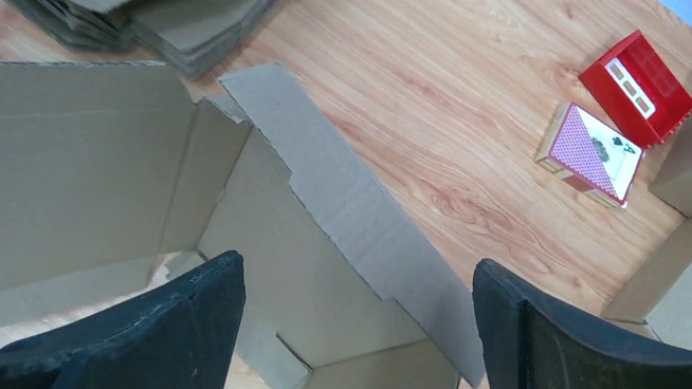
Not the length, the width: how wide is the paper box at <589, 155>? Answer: 0.09 meters
